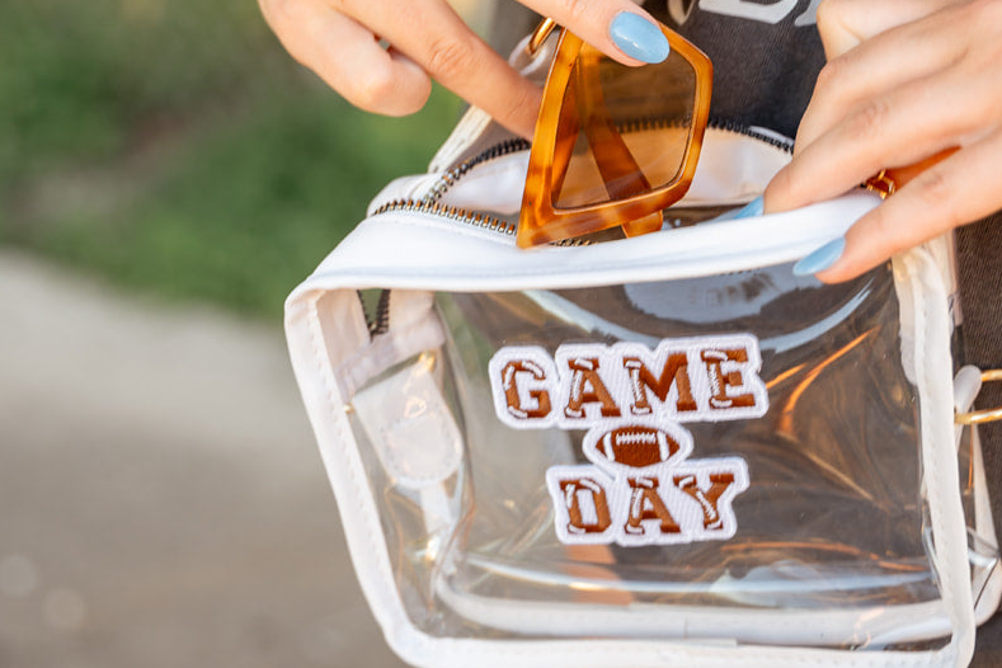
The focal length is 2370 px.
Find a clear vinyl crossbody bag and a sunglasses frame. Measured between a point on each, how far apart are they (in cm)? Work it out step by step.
Clear vinyl crossbody bag: pixel (648, 440), depth: about 63.7 cm
Sunglasses frame: pixel (570, 47), depth: about 61.7 cm
Offset in the image plane: about 10.7 cm
Depth offset = 63.7 - 61.7 = 2.0 cm
Total distance = sqrt(offset in the image plane^2 + depth offset^2) = sqrt(10.7^2 + 2.0^2) = 10.9 cm
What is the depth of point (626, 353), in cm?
62.6
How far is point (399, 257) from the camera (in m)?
0.619
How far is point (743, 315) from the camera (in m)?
0.611
